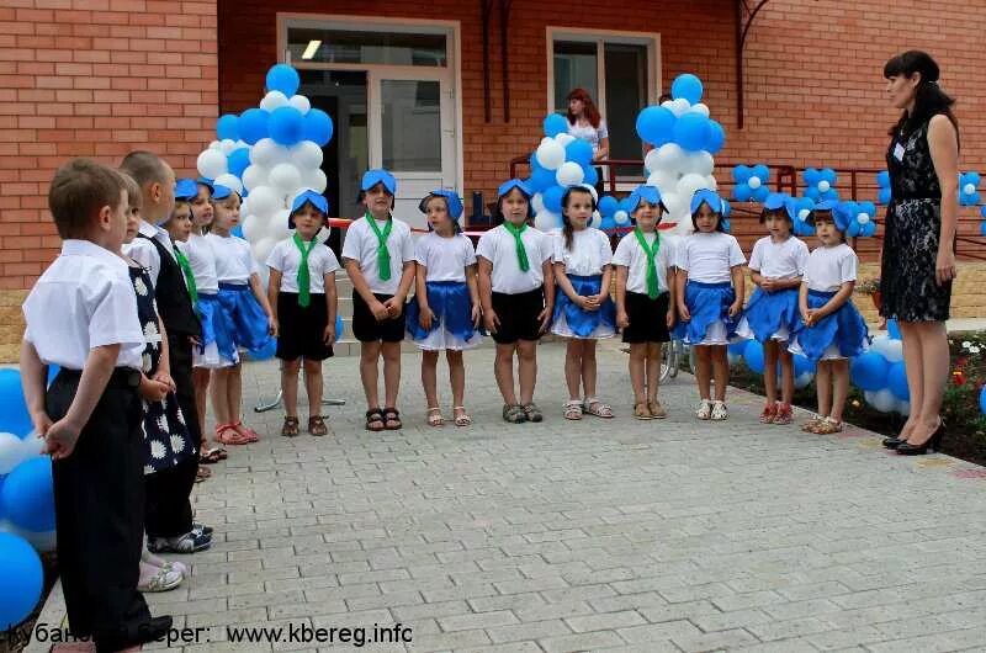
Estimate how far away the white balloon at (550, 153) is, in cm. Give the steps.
Edges: (550, 137), (550, 170)
Real size ≈ 28.4 cm
Size in pixels = 170 - 137 = 33 px
Focal length ≈ 990 px
Depth = focal length × real size / size in pixels = 990 × 28.4 / 33 = 852.0 cm
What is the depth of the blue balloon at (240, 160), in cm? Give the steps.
Edges: (240, 147), (240, 177)
Real size ≈ 23.9 cm
Size in pixels = 177 - 147 = 30 px
Depth = focal length × real size / size in pixels = 990 × 23.9 / 30 = 788.7 cm
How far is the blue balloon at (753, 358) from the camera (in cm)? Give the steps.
Edges: (753, 339), (753, 372)
Real size ≈ 23.7 cm
Size in pixels = 372 - 339 = 33 px
Depth = focal length × real size / size in pixels = 990 × 23.7 / 33 = 711.0 cm
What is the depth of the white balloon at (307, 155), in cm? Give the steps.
Edges: (291, 155), (323, 155)
Real size ≈ 23.4 cm
Size in pixels = 323 - 291 = 32 px
Depth = focal length × real size / size in pixels = 990 × 23.4 / 32 = 723.9 cm
